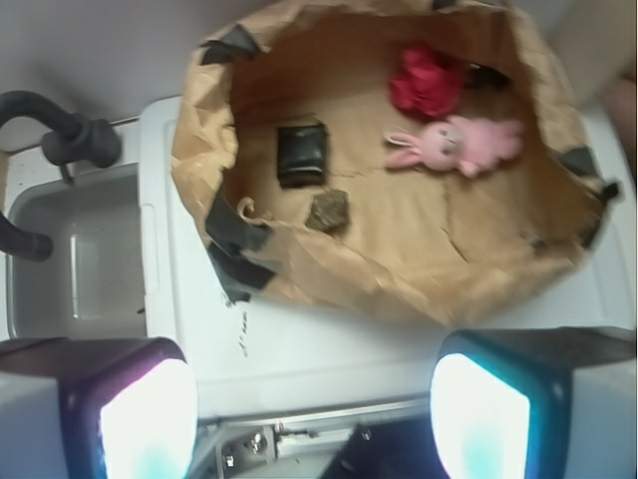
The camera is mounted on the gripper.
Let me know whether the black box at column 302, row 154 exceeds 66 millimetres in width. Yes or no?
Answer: no
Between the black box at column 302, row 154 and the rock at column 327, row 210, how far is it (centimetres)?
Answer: approximately 5.3 centimetres
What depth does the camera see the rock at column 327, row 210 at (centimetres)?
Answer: approximately 25.6 centimetres
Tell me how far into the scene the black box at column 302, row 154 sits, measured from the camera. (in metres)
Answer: approximately 0.271 metres
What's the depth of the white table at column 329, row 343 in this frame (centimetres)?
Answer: approximately 26.8 centimetres
